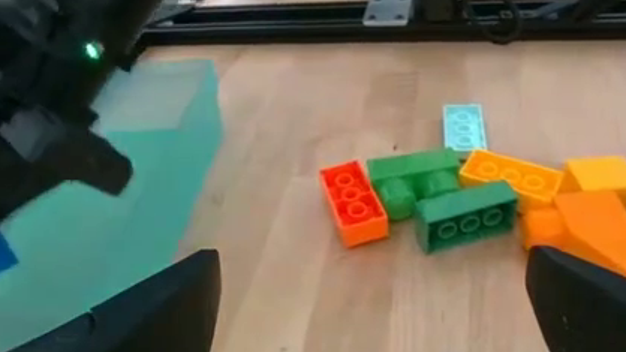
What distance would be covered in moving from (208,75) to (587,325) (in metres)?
0.375

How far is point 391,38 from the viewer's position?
21.47 inches

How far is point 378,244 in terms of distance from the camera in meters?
0.333

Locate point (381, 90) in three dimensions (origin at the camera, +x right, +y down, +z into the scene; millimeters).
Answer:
(67, -84, 476)

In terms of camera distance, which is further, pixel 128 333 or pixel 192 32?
pixel 192 32

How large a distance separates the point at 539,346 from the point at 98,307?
256 mm

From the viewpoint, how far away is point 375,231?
325 mm

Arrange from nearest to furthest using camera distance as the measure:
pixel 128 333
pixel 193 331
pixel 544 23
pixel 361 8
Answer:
pixel 128 333
pixel 193 331
pixel 544 23
pixel 361 8

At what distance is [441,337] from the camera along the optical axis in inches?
10.86

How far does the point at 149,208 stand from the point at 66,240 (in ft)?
0.378

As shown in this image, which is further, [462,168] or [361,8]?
[361,8]

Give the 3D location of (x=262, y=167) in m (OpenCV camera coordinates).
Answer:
(-0.042, -0.008, 0.413)

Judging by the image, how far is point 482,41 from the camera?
521 millimetres

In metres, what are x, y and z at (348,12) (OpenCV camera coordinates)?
(0.043, -0.198, 0.587)

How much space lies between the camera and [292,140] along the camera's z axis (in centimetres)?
43.7

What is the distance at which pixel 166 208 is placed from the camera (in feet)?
1.102

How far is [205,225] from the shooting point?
1.218 feet

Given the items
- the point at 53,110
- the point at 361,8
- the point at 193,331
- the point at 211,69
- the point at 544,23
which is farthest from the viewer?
the point at 361,8

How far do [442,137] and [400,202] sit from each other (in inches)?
4.23

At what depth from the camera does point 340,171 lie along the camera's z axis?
0.362 meters

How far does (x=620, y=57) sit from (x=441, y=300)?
0.340 metres

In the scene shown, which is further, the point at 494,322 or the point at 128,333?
the point at 494,322

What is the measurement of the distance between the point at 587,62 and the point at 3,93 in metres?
0.484
